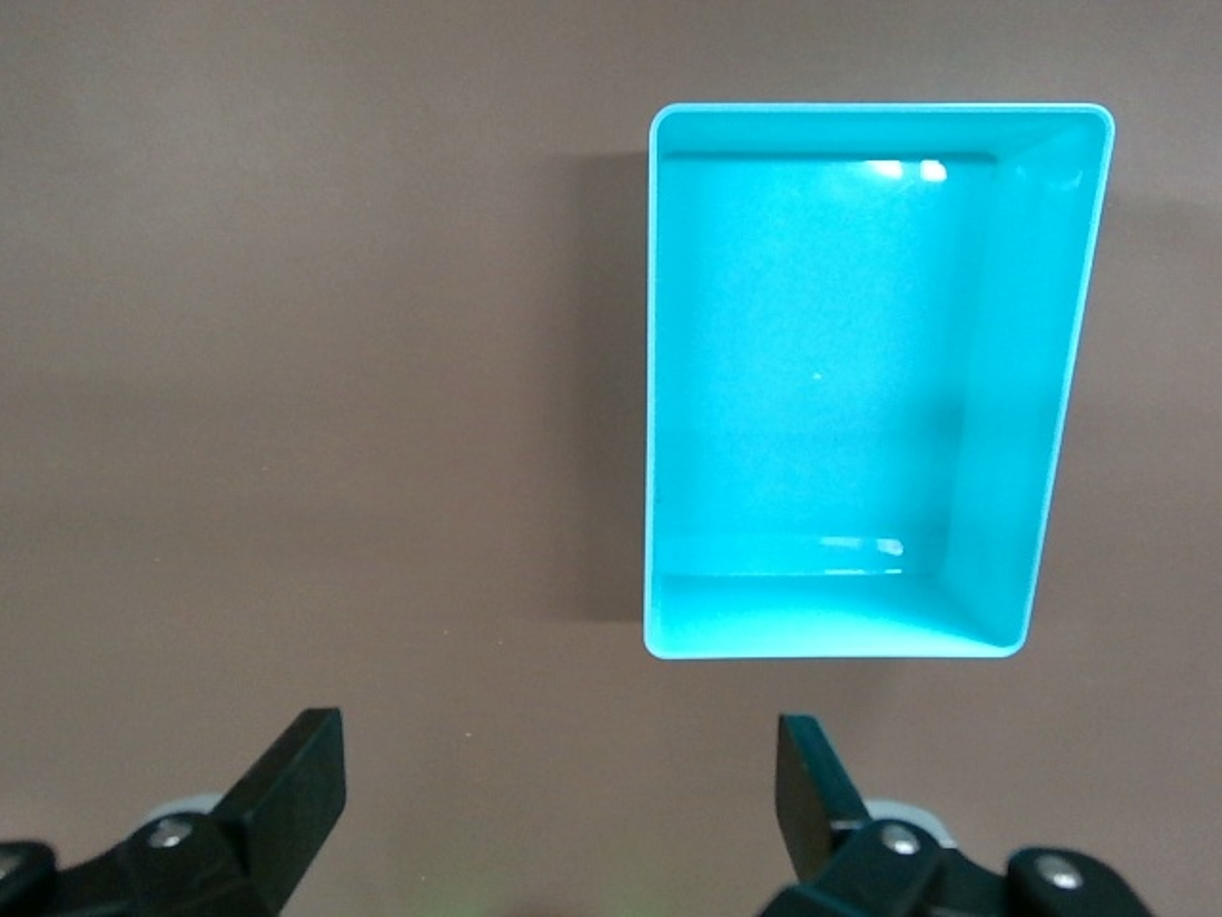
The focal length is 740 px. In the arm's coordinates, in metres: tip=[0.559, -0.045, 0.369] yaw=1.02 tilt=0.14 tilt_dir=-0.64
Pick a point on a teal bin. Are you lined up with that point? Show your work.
Teal bin: pixel (871, 268)
Going straight down, the gripper lands at: (601, 411)
Error right in the picture ≈ 0.185 m
Error up in the picture ≈ 0.097 m
Picture right, in the arm's axes = (cos(yaw), sin(yaw)) = (cos(1.02), sin(1.02)) = (0.523, 0.852)
Picture up, in the arm's axes = (-sin(yaw), cos(yaw)) = (-0.852, 0.523)
Move = error right × picture right + error up × picture up = 0.185 × (0.523, 0.852) + 0.097 × (-0.852, 0.523) = (0.014, 0.208) m
New position = tip + move = (0.559, -0.045) + (0.014, 0.208) = (0.573, 0.163) m
Distance to move = √(0.014² + 0.208²) = 0.208 m
Lined up (within 0.02 m)? 0.208 ≥ 0.02, so no
